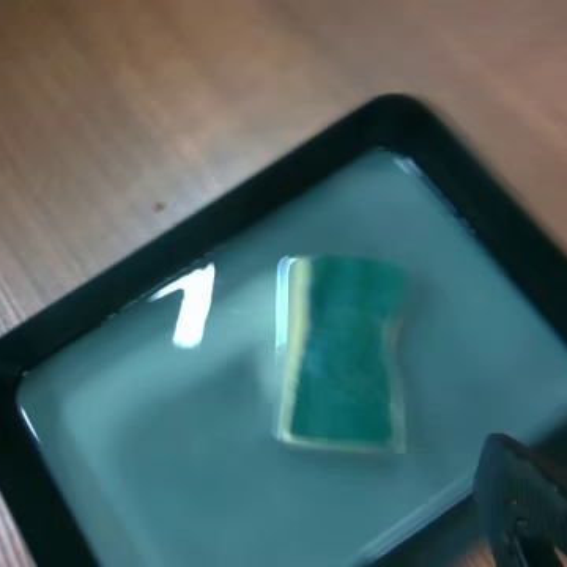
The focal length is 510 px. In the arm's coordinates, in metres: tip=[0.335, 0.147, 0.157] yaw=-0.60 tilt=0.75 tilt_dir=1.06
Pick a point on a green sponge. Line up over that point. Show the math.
Green sponge: at (340, 293)
Where the gripper would land: (249, 448)
Error right in the picture: about 0.044 m
Error up in the picture: about 0.071 m
Picture right, in the arm's axes = (cos(yaw), sin(yaw)) = (cos(-0.60), sin(-0.60)) = (0.825, -0.565)
Picture up, in the arm's axes = (-sin(yaw), cos(yaw)) = (0.565, 0.825)
Move = error right * picture right + error up * picture up = 0.044 * (0.825, -0.565) + 0.071 * (0.565, 0.825) = (0.076, 0.034) m
Target = tip + move = (0.335, 0.147) + (0.076, 0.034) = (0.411, 0.181) m
Distance to move = sqrt(0.076^2 + 0.034^2) = 0.083 m
Lined up before the move (within 0.02 m)? 0.083 >= 0.02, so no
